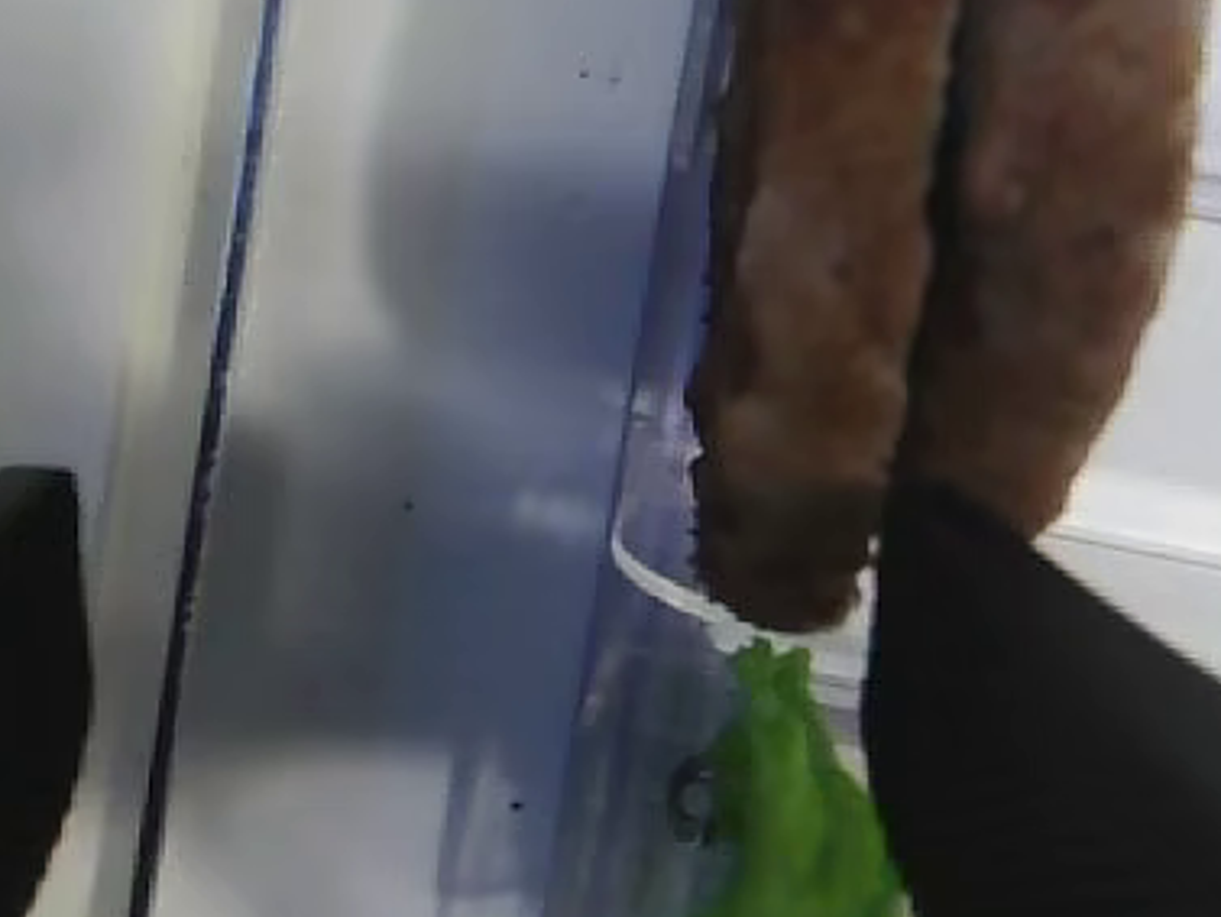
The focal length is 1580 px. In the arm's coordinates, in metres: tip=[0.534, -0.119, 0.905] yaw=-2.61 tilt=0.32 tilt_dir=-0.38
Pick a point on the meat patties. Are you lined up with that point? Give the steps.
Meat patties: pixel (856, 59)
Where the gripper would land: (629, 339)
Offset right in the image ≈ 0.025 m
Offset up in the image ≈ 0.039 m
Image right, in the arm's axes = (cos(yaw), sin(yaw)) = (cos(-2.61), sin(-2.61)) = (-0.862, -0.507)
Image up, in the arm's axes = (-sin(yaw), cos(yaw)) = (0.507, -0.862)
Move = offset right × image right + offset up × image up = 0.025 × (-0.862, -0.507) + 0.039 × (0.507, -0.862) = (-0.002, -0.046) m
New position = tip + move = (0.534, -0.119) + (-0.002, -0.046) = (0.532, -0.165) m
Distance to move = √((-0.002)² + (-0.046)²) = 0.046 m
Lined up (within 0.02 m)? 0.046 ≥ 0.02, so no
